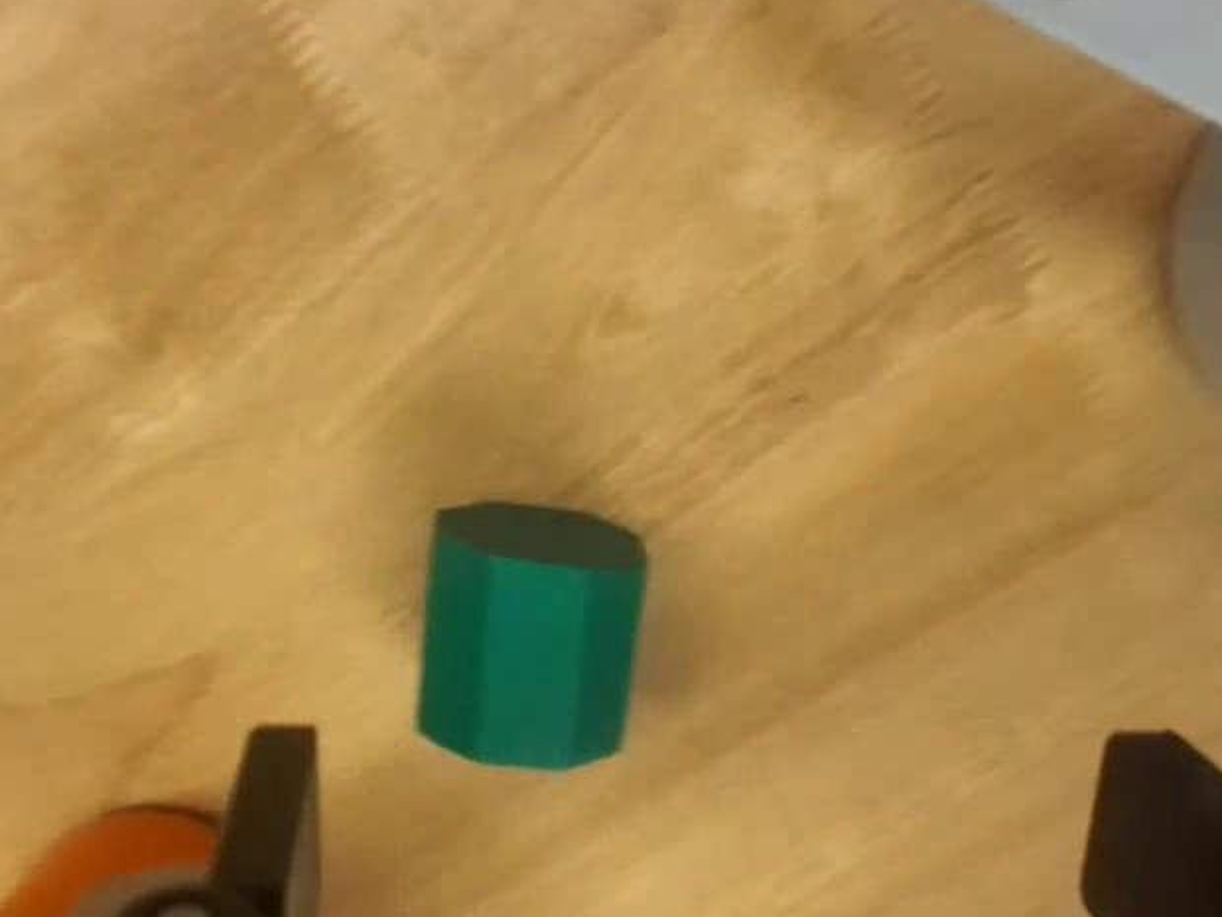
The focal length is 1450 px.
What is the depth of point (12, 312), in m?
0.27
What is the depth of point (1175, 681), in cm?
27.8
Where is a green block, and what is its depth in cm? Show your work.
Location: (535, 578)
Endpoints: (517, 766), (544, 507)
Span in pixels = sqrt((544 - 517)^2 + (766 - 507)^2) = 260 px
True span: about 4.7 cm
Distance = focal length * true span / span in pixels = 1450 * 4.7 / 260 = 26.2 cm
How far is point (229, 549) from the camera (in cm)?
27.8
